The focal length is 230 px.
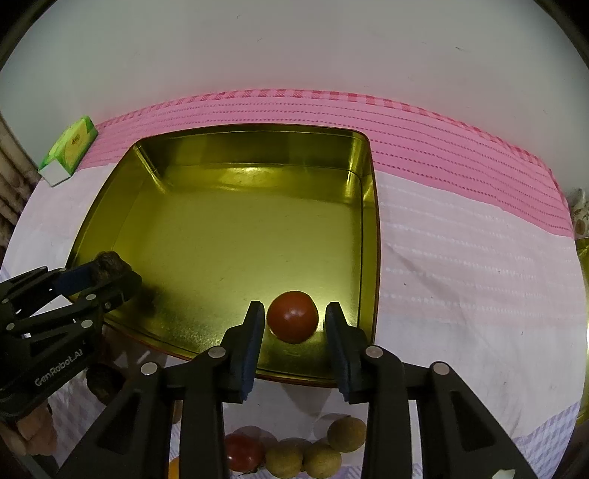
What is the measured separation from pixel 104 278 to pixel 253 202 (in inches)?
5.35

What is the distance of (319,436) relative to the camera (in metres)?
0.11

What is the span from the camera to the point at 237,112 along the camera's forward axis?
0.27m

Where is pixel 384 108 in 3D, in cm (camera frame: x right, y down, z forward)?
(11.9, -17.6, 25.6)

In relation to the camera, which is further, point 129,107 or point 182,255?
point 129,107

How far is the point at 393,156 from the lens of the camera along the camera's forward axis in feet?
0.71

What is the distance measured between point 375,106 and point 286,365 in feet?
1.02

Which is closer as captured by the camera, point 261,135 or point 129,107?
point 261,135

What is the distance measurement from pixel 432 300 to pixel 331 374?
9.1 cm

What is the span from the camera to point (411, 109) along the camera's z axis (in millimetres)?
253

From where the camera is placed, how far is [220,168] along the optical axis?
0.22m

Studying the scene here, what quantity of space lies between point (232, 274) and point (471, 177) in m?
0.27

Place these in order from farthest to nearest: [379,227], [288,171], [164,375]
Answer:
[288,171], [379,227], [164,375]

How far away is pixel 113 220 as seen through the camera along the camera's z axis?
17.9cm

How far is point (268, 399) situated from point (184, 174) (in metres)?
0.22

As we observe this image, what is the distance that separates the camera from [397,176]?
0.665ft

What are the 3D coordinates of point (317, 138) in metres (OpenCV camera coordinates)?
(0.019, -0.083, 0.176)

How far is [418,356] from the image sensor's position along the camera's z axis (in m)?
0.13

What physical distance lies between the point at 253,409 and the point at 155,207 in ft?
0.66

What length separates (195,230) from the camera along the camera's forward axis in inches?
7.27

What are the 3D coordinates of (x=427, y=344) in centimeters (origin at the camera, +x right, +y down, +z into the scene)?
(9.4, 7.3, 13.1)

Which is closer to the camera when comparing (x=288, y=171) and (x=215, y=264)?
(x=215, y=264)

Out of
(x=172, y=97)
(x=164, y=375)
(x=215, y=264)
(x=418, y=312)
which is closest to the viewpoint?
(x=164, y=375)
